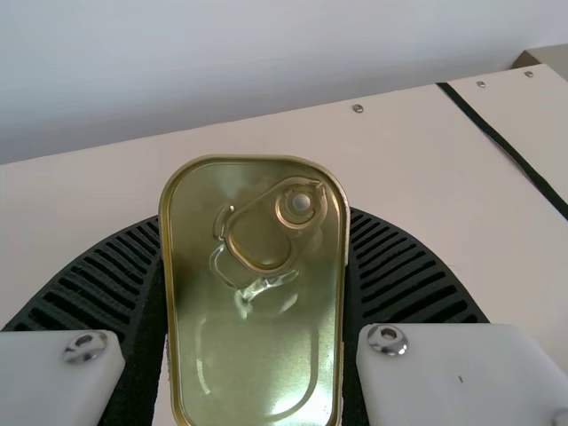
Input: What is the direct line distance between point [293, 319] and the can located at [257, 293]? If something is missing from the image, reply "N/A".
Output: around 0.5 inches
